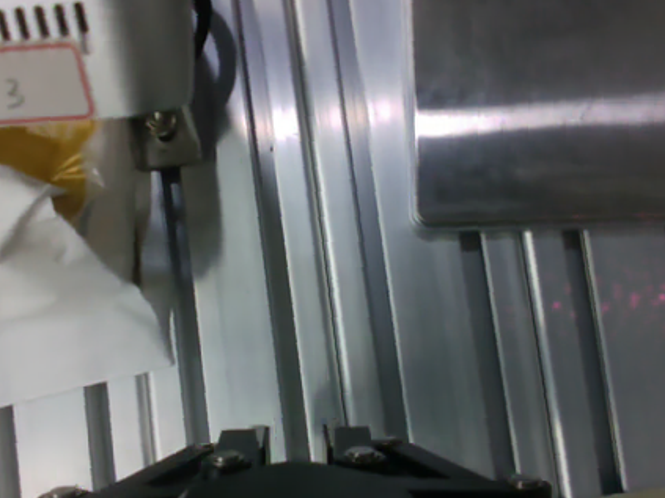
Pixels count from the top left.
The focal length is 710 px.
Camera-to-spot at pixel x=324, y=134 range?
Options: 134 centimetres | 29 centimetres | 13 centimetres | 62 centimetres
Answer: 29 centimetres
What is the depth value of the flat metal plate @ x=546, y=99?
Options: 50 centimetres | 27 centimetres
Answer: 27 centimetres
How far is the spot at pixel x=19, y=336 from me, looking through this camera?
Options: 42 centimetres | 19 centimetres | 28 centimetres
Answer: 28 centimetres
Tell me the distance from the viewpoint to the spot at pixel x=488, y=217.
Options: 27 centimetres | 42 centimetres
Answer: 27 centimetres
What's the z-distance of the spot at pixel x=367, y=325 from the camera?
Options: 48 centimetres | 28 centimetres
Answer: 28 centimetres
